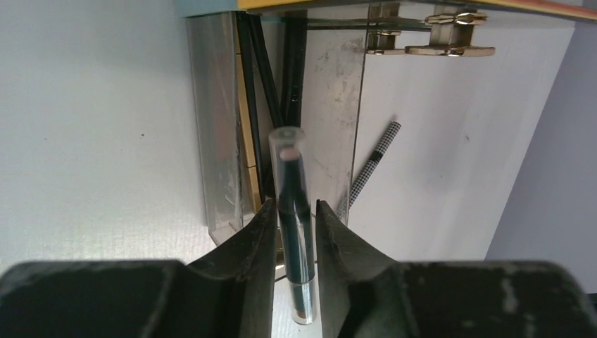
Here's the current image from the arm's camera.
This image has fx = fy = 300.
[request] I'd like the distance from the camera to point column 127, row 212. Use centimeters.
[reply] 18.1 centimeters
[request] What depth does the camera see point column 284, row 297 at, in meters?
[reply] 0.294 meters
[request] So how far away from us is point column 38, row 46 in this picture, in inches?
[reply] 5.3 inches
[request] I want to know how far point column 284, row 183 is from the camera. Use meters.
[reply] 0.130 meters
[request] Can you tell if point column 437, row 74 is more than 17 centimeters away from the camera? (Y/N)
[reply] Y
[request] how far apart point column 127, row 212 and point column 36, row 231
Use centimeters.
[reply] 4.3 centimeters
